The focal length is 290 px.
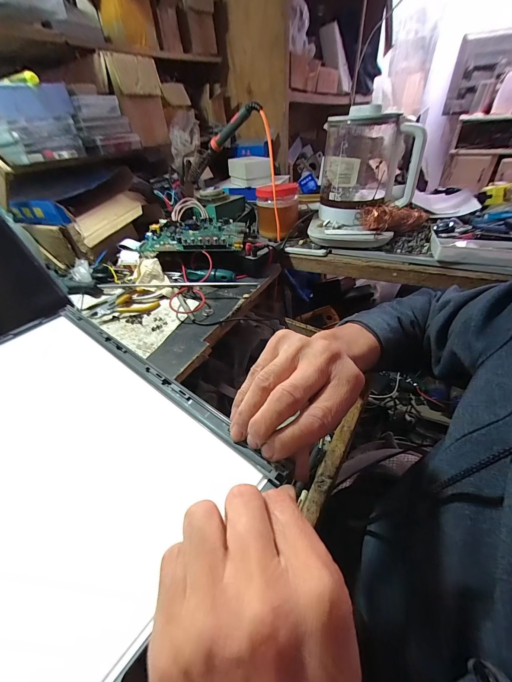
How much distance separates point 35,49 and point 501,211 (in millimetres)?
908

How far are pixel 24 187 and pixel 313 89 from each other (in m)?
1.02

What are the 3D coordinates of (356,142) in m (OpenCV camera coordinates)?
(0.220, -0.438, 0.630)

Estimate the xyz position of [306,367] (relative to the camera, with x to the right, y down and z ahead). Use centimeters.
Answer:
(3.7, 1.9, 20.5)

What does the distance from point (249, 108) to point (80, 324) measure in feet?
1.56

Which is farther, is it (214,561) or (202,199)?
(202,199)

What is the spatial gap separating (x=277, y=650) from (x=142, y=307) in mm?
465

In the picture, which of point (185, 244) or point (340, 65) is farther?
point (340, 65)

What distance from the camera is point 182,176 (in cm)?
76.1

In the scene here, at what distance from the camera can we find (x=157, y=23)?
0.67 metres

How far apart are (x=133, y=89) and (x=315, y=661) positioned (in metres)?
0.85

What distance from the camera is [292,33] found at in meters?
0.82

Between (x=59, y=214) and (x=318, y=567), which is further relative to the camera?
(x=59, y=214)

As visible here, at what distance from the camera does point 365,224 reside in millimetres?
573

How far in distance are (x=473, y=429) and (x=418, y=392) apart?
1.946 ft

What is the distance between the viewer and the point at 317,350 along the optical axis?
214 millimetres

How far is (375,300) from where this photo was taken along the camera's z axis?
0.93 metres

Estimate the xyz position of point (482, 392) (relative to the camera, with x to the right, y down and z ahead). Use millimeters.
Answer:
(178, 40, 224)

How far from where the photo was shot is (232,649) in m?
0.10

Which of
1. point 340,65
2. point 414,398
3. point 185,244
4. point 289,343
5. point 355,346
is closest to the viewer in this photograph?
point 289,343

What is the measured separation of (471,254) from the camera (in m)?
0.48

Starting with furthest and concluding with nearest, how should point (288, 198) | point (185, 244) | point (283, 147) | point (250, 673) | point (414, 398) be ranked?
point (283, 147), point (414, 398), point (288, 198), point (185, 244), point (250, 673)

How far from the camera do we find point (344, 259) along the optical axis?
571mm
